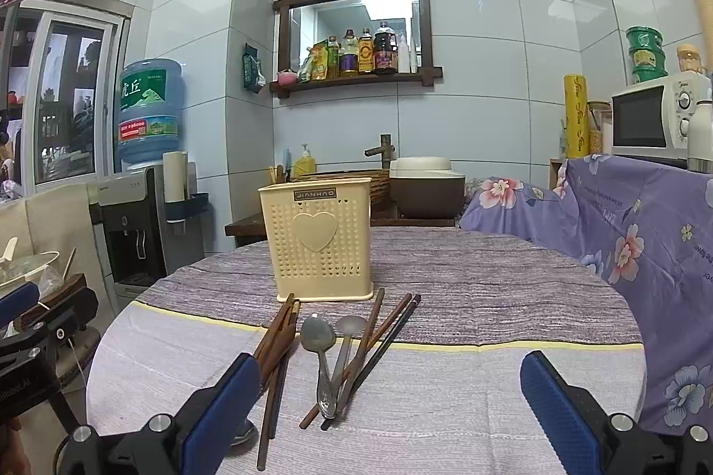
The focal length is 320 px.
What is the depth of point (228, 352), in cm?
30.2
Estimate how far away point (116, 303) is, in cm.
94.0
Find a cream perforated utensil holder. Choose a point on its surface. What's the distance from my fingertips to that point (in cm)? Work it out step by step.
Where the fingertips would meet: pixel (392, 351), depth ≈ 12.9 cm
Cream perforated utensil holder: pixel (317, 223), depth ≈ 39.0 cm
Ahead = object depth - fingertip depth = 39.0 - 12.9 = 26.1 cm
Right of the fingertips ≈ -9.0 cm
Down from the fingertips ≈ -8.5 cm
Total distance = sqrt(ahead^2 + right^2 + down^2) = sqrt(26.1^2 + (-9.0)^2 + (-8.5)^2) = 28.9 cm
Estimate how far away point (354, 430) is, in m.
0.209
